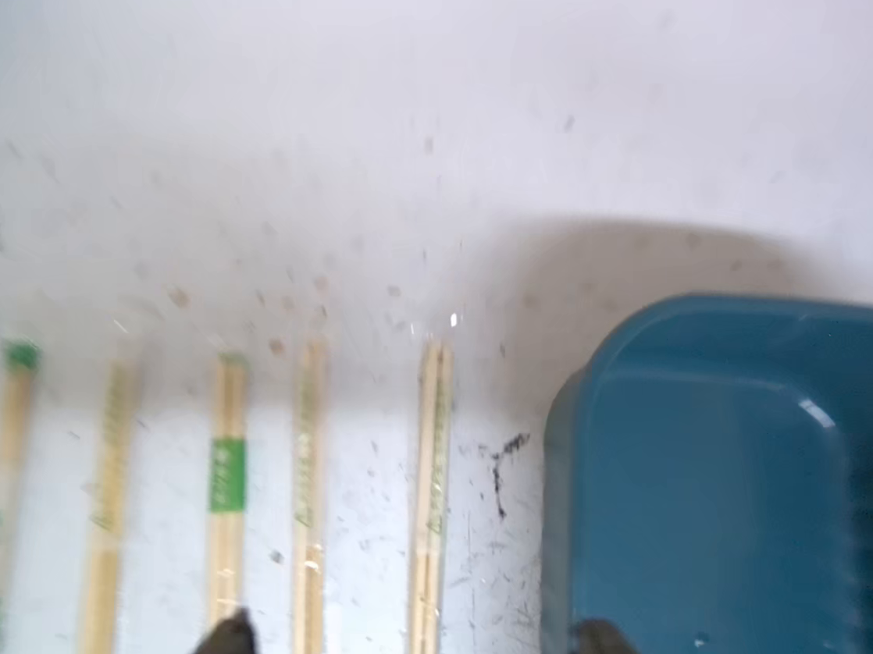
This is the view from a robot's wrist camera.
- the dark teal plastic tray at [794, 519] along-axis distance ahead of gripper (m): 0.11
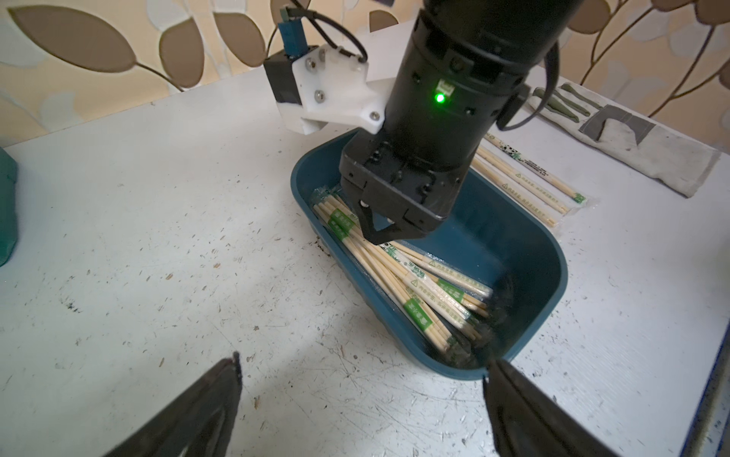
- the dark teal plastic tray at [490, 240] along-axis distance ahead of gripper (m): 0.17
